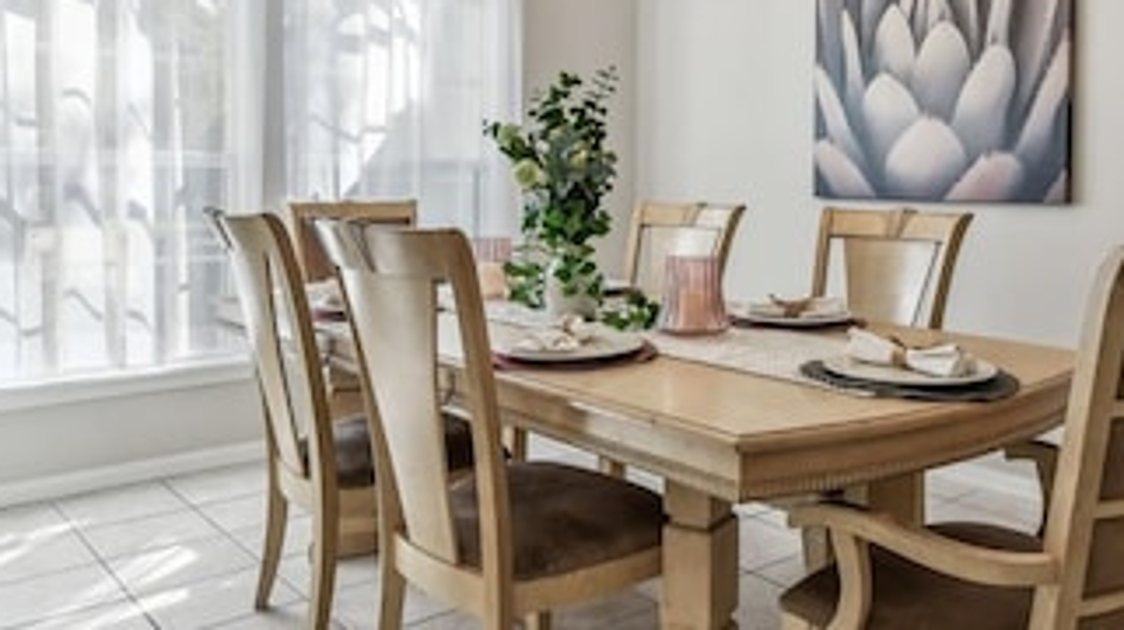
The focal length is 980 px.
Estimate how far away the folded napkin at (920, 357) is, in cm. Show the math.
Endpoints: (845, 348), (980, 368)
Real size ≈ 24.0 cm
Size in the image = √((980 - 845)² + (368 - 348)²) = 136 px
Distance from the camera = focal length × real size / size in the image = 980 × 24.0 / 136 = 172.9 cm
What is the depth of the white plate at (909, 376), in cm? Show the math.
Endpoints: (815, 367), (1000, 375)
Real size ≈ 31.8 cm
Size in the image = √((1000 - 815)² + (375 - 367)²) = 185 px
Distance from the camera = focal length × real size / size in the image = 980 × 31.8 / 185 = 168.5 cm
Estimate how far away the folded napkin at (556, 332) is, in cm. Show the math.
Endpoints: (523, 342), (598, 330)
Real size ≈ 15.3 cm
Size in the image = √((598 - 523)² + (342 - 330)²) = 76 px
Distance from the camera = focal length × real size / size in the image = 980 × 15.3 / 76 = 197.3 cm
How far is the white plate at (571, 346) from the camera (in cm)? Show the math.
Endpoints: (491, 348), (651, 348)
Real size ≈ 30.7 cm
Size in the image = 651 - 491 = 160 px
Distance from the camera = focal length × real size / size in the image = 980 × 30.7 / 160 = 188.0 cm
